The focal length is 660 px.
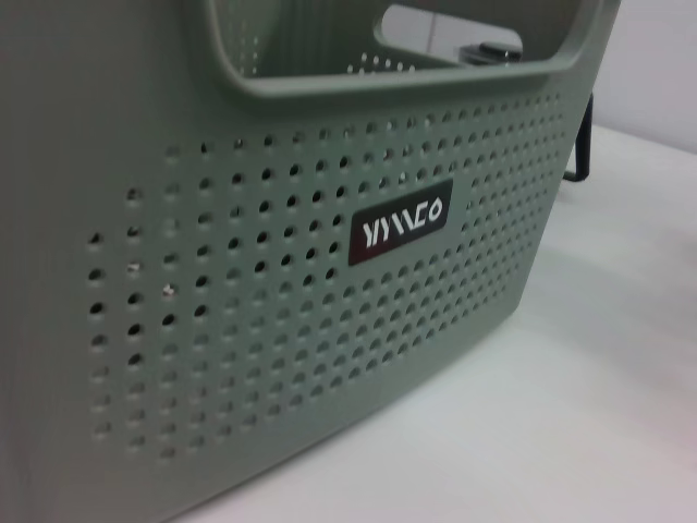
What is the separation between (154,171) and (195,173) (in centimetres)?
1.2

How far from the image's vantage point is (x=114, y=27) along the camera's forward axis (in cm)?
14.3

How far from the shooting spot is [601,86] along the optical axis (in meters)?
0.935

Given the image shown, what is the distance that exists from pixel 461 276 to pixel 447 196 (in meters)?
0.052

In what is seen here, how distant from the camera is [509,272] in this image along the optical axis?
35.2cm

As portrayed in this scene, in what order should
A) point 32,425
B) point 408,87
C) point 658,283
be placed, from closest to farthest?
point 32,425
point 408,87
point 658,283

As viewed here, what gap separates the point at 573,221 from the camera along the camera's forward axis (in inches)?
22.75

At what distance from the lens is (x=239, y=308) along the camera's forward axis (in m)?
0.208

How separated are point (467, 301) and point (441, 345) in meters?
0.025

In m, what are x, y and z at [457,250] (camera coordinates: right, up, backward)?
(0.052, 0.007, -0.294)

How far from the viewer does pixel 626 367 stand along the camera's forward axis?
376mm

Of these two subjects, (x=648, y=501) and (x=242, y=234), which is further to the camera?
(x=648, y=501)

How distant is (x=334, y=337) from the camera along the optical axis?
24.8cm

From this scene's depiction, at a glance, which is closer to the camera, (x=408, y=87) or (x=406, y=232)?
(x=408, y=87)

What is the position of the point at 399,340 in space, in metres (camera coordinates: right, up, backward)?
(0.025, -0.032, -0.284)

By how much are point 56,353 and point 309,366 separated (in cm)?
9.7

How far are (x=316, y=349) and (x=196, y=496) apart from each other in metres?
0.066

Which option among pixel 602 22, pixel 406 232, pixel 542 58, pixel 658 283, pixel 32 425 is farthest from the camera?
pixel 658 283

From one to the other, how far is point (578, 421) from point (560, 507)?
6.3cm

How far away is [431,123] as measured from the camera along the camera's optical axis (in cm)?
23.8

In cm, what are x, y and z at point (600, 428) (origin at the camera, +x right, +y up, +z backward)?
(12.5, -7.9, -32.4)

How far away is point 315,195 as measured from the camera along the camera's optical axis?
0.695ft

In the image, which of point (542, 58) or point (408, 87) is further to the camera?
point (542, 58)
